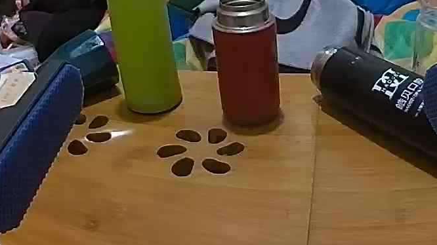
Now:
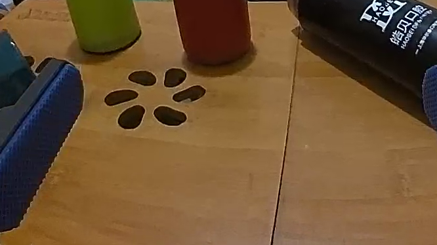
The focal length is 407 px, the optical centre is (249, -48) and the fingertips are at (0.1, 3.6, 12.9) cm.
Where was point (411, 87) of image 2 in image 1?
[410, 142]
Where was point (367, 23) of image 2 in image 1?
[377, 93]
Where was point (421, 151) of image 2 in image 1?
[418, 191]
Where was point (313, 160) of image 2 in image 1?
[334, 198]
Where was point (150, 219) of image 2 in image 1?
[206, 243]
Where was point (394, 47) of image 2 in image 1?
[398, 111]
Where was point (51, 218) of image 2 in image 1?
out of view
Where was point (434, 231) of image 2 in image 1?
out of view
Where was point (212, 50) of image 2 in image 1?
[248, 114]
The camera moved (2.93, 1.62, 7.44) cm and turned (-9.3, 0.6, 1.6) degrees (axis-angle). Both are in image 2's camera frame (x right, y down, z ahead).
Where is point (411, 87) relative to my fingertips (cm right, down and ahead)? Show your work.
Same point in image 1: (410, 142)
Lens distortion: too large to triangulate
Estimated depth ≈ 25.4 cm
Right of the camera ≈ 11.1 cm
Down from the camera ≈ 9.3 cm
Offset = (right, down, depth) - fingertips = (11.1, 9.3, 25.4) - (0.1, 3.6, 12.9) = (11.0, 5.7, 12.5) cm
Between the fingers? no
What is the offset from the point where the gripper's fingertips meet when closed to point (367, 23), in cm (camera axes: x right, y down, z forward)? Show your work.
Same point in image 1: (377, 93)
Lens distortion: too large to triangulate
Estimated depth ≈ 28.2 cm
Right of the camera ≈ 8.5 cm
Down from the camera ≈ 5.2 cm
Offset = (right, down, depth) - fingertips = (8.5, 5.2, 28.2) - (0.1, 3.6, 12.9) = (8.4, 1.6, 15.3) cm
Between the fingers? no
